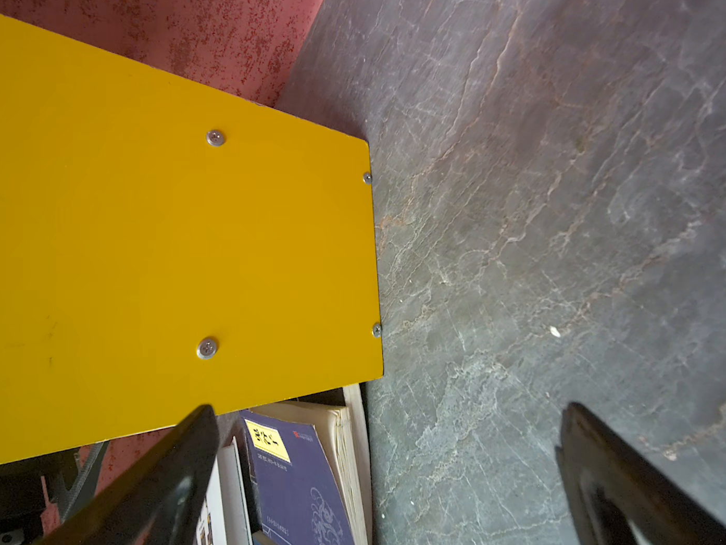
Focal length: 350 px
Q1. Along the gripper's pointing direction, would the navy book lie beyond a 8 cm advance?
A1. Yes.

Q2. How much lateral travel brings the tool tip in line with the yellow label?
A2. 11.4 cm to the left.

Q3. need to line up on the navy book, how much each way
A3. 6.8 cm to the left, 27.0 cm down.

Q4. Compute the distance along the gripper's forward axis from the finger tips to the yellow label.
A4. About 16.3 cm.

